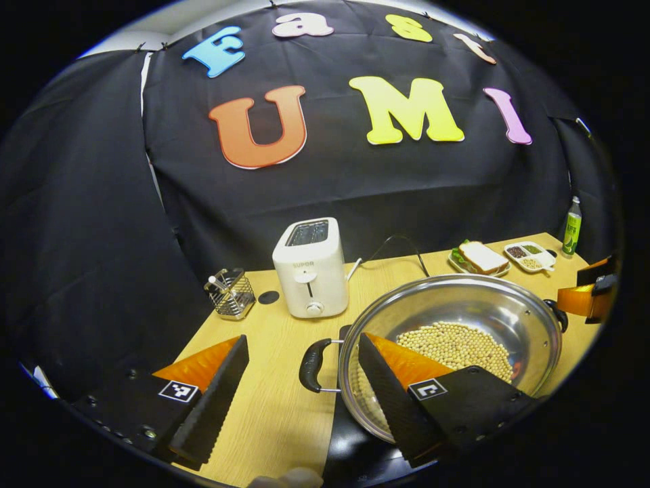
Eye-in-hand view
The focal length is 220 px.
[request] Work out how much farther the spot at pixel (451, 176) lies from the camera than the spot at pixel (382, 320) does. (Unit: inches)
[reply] 13 inches
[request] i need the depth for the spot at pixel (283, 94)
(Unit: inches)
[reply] 19 inches
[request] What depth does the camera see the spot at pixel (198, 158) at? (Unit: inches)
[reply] 21 inches
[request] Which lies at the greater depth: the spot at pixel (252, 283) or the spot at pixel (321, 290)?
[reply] the spot at pixel (252, 283)
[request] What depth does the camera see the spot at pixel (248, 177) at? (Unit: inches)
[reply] 23 inches
